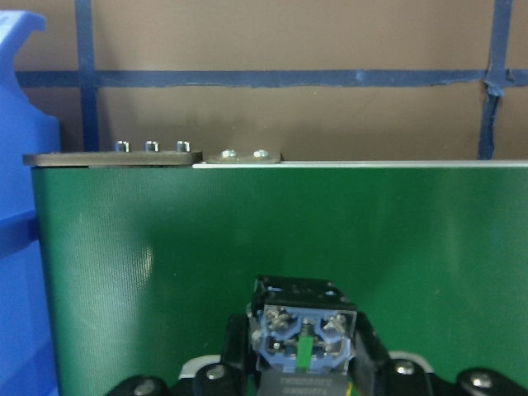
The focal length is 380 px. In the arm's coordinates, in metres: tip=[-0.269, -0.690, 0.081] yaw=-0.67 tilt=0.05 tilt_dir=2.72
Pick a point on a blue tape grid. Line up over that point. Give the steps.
Blue tape grid: at (497, 77)
Where the gripper would land: (295, 336)
Offset right in the picture ≈ 0.124 m
Offset up in the picture ≈ 0.119 m
Picture right, in the arm's axes = (cos(yaw), sin(yaw)) = (cos(-0.67), sin(-0.67)) = (0.784, -0.621)
Picture up, in the arm's axes = (-sin(yaw), cos(yaw)) = (0.621, 0.784)
Move = offset right * picture right + offset up * picture up = 0.124 * (0.784, -0.621) + 0.119 * (0.621, 0.784) = (0.171, 0.016) m
Target = tip + move = (-0.269, -0.690) + (0.171, 0.016) = (-0.098, -0.674) m
Distance to move = sqrt(0.171^2 + 0.016^2) = 0.172 m
Lined up already (within 0.02 m)? 0.172 >= 0.02, so no
